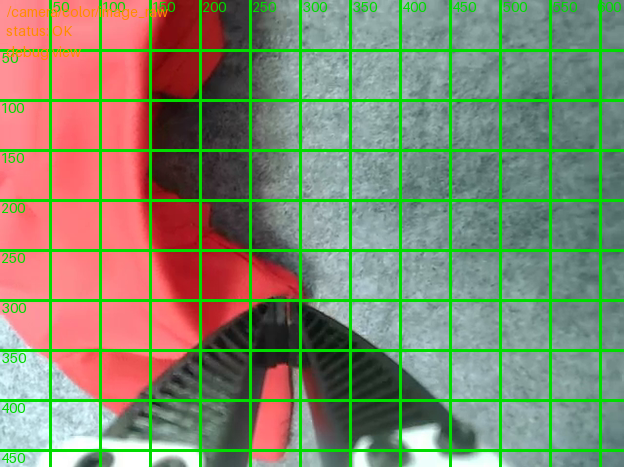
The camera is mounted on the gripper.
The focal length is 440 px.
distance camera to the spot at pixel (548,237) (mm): 169
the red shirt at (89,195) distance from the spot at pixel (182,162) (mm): 57
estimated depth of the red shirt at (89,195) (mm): 148
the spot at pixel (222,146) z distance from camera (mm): 194
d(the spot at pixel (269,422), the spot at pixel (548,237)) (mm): 138
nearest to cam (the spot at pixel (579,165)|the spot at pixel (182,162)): spot at pixel (579,165)
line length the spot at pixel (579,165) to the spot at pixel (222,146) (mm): 143
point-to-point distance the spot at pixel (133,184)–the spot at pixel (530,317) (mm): 153
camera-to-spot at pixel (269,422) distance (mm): 193
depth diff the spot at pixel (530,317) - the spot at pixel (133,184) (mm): 41
